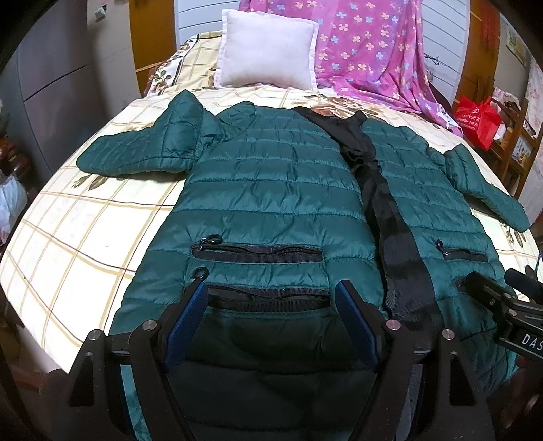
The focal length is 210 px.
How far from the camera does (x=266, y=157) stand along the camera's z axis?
0.266 m

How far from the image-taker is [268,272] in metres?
0.164

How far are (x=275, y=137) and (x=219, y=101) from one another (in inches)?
12.47

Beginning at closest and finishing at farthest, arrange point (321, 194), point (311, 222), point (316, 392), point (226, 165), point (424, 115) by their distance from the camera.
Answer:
point (316, 392) → point (311, 222) → point (321, 194) → point (226, 165) → point (424, 115)

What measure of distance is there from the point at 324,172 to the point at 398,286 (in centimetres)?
16.1

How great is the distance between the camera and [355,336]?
0.079m

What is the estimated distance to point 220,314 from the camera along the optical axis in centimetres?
13.7

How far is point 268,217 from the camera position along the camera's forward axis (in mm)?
199

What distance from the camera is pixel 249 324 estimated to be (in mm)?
132

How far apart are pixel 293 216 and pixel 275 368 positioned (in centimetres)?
13.6

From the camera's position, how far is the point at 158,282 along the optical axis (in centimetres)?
15.0

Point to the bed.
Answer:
(85,237)

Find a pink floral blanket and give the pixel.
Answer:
[373,51]

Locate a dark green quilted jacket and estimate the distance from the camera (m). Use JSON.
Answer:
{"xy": [272, 190], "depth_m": 0.220}

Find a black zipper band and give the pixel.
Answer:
(384, 210)

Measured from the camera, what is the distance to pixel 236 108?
36.4 cm

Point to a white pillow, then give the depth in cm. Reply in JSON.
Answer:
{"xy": [268, 48], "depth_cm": 58.3}

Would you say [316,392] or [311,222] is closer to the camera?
[316,392]

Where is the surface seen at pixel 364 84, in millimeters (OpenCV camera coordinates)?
(457, -698, 768)

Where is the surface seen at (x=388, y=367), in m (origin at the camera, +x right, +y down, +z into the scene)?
(0.038, 0.045, 0.048)

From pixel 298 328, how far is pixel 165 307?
0.331 ft

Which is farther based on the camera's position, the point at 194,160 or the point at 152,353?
the point at 194,160
